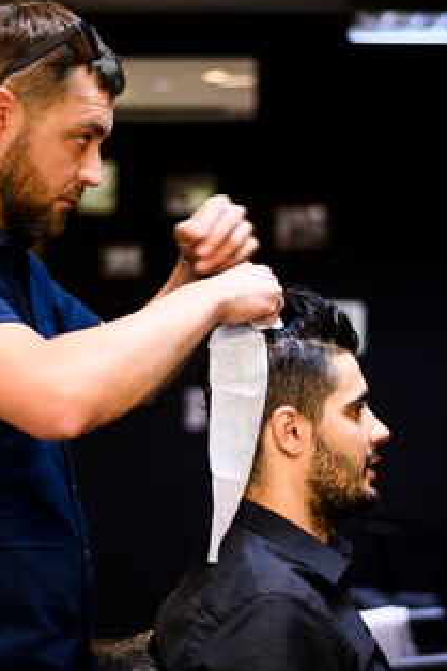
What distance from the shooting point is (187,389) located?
6.91 metres

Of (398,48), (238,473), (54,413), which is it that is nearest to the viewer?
(54,413)

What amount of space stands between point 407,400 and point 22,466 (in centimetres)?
517

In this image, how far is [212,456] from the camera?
73.6 inches

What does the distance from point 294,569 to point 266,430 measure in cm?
18

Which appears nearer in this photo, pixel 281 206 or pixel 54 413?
pixel 54 413

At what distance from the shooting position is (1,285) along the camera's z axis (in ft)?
6.22

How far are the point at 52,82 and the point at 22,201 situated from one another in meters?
0.15

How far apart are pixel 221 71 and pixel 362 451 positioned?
5.09 m

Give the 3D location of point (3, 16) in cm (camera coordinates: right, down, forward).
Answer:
(-26, -38, 184)

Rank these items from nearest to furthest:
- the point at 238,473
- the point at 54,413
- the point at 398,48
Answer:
1. the point at 54,413
2. the point at 238,473
3. the point at 398,48

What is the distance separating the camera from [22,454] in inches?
70.4

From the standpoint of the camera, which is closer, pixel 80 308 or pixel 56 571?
pixel 56 571

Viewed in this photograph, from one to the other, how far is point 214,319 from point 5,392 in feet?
0.83

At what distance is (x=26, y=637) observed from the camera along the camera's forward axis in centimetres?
175

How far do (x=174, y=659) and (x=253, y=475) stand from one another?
11.0 inches

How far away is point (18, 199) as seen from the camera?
1855mm

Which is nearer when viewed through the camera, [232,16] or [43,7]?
[43,7]

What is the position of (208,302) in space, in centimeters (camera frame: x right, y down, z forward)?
(-2, -4, 170)

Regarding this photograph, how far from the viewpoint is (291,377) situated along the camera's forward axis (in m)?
1.96

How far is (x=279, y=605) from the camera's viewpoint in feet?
5.89

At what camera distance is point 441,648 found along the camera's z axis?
4309mm

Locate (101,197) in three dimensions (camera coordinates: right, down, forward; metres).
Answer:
(-0.55, -0.62, 7.00)
